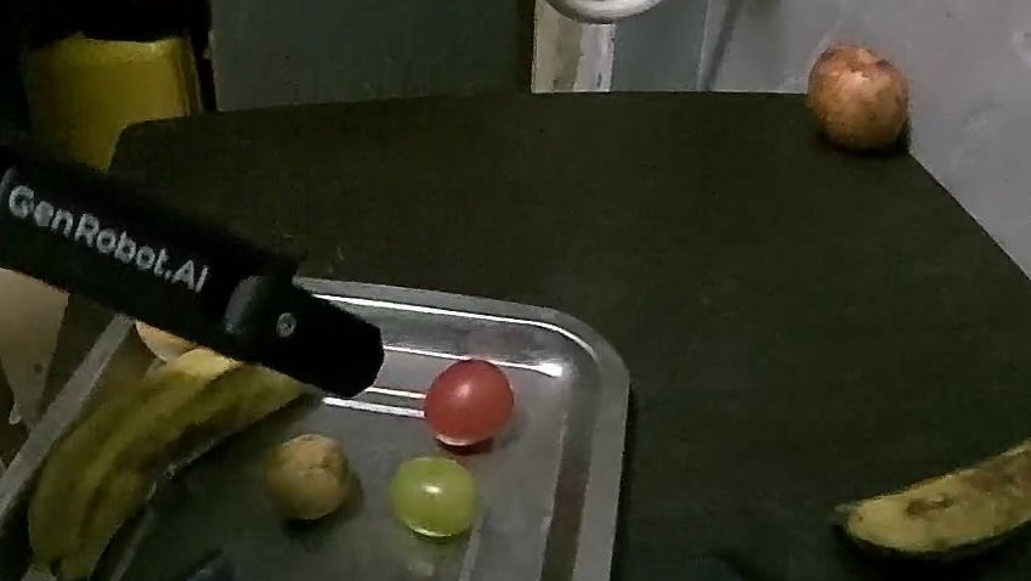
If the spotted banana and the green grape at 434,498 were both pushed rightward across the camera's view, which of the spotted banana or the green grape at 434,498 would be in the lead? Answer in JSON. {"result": "the spotted banana"}
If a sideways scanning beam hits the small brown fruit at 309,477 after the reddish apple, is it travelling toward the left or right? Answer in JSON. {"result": "left"}
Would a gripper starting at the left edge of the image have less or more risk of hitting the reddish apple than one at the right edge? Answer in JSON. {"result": "less"}
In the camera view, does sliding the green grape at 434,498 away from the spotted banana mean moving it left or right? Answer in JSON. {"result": "left"}
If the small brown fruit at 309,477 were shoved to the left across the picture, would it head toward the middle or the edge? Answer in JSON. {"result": "the edge"}
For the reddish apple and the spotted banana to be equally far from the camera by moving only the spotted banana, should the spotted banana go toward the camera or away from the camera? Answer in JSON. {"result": "away from the camera"}
